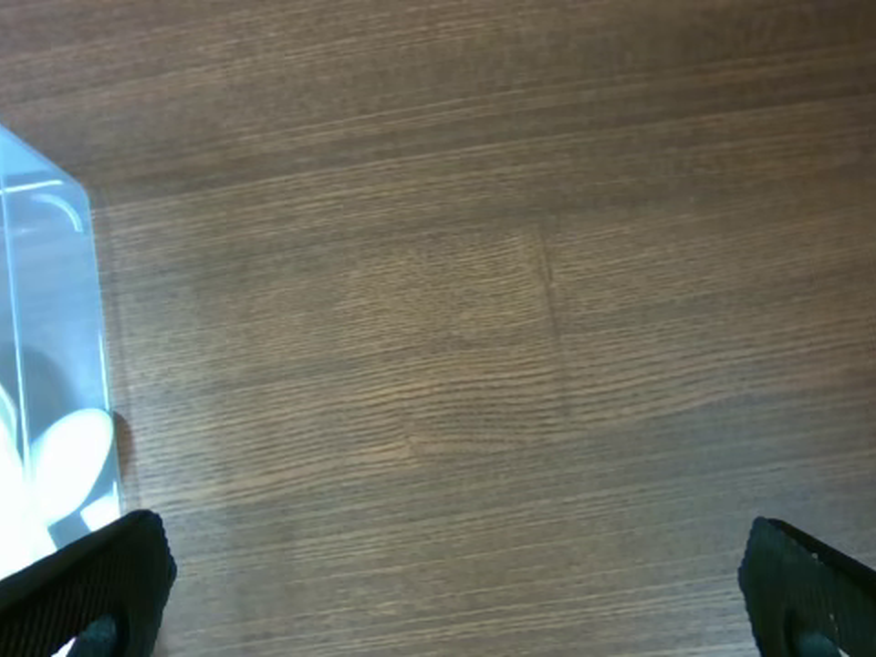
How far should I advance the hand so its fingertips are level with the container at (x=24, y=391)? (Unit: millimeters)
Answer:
159 millimetres
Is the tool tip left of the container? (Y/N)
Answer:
N
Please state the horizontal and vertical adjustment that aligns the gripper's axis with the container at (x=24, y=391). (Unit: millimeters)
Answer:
198 millimetres left, then 68 millimetres down
